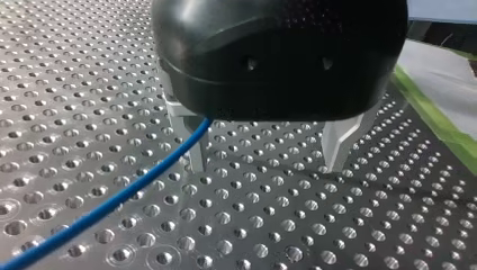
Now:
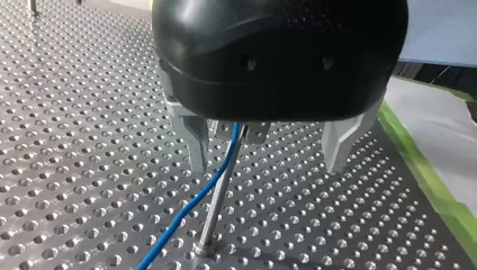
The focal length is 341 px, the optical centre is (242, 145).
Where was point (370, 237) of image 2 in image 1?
[369, 153]
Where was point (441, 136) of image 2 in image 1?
[444, 83]
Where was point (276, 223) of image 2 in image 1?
[269, 135]
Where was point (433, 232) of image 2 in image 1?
[436, 154]
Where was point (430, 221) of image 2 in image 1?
[432, 145]
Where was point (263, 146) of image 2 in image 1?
hidden
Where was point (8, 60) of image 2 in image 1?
out of view
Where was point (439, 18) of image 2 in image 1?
out of view
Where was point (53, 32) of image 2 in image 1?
out of view
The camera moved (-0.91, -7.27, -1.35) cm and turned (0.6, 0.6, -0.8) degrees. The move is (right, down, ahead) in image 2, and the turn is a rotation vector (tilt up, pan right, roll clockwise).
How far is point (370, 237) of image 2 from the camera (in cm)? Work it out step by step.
Same point in image 1: (369, 153)
Lens distortion: small
With the camera's turn undone = (369, 153) rotated by (-0.6, -0.6, 0.8) degrees = (365, 158)
Shift in y = 158 − 237 = -79 px
Pixels from centre = 158 − 145 = 13 px
Depth = (focal length × move down − pixels from centre × move ahead) / shift = (341 × (-7.27) − 13 × (-1.35)) / (-79) = (-2479.07 − (-17.55)) / (-79) = -2461.52 / (-79) = 31.2 cm
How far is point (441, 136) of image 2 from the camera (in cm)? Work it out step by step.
Same point in image 1: (444, 83)
Lens distortion: small
With the camera's turn undone = (444, 83) rotated by (-0.6, -0.6, 0.8) degrees = (440, 90)
Shift in y = 90 − 136 = -46 px
Pixels from centre = 90 − 145 = -55 px
Depth = (focal length × move down − pixels from centre × move ahead) / shift = (341 × (-7.27) − (-55) × (-1.35)) / (-46) = (-2479.07 − 74.25) / (-46) = -2553.32 / (-46) = 55.5 cm
